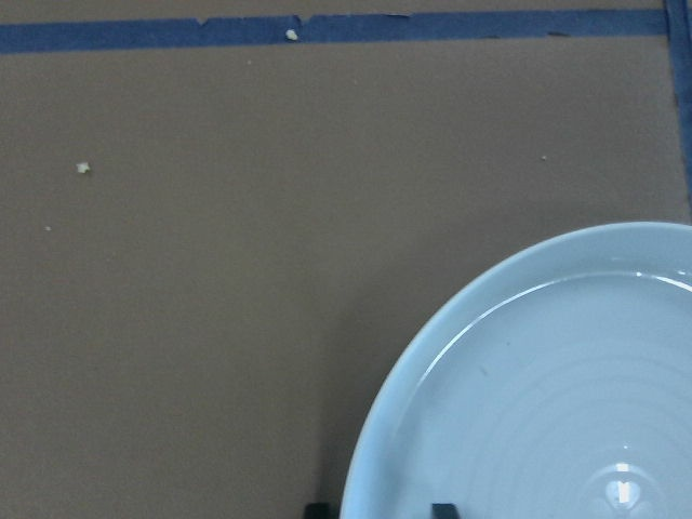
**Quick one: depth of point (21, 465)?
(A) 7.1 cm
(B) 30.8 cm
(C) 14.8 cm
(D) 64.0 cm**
(C) 14.8 cm

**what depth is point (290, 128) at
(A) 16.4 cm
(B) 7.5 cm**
(A) 16.4 cm

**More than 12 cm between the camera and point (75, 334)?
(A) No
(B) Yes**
(B) Yes

